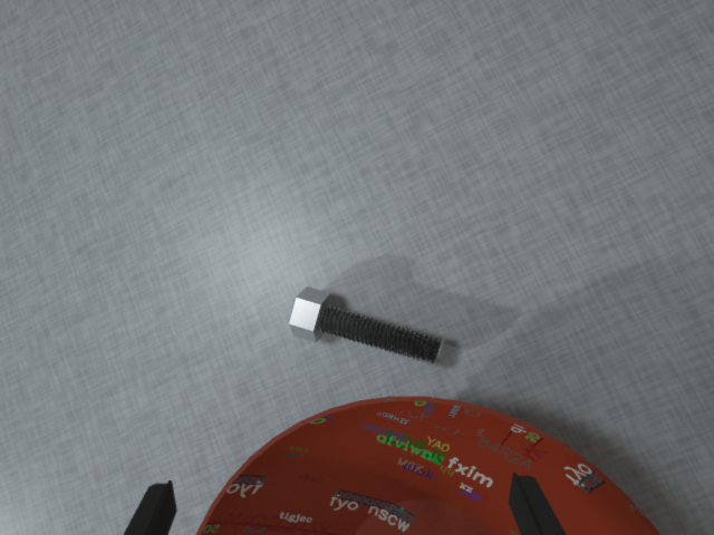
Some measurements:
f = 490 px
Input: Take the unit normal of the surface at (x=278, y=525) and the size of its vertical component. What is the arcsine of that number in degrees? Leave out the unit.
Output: 47
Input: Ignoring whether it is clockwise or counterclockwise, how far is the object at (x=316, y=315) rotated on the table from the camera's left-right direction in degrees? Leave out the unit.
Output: 16
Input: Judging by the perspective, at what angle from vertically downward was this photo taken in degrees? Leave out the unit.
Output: 13
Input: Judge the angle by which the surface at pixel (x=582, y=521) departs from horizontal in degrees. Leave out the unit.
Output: 44
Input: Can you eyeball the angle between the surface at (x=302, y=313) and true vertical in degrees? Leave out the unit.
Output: 90
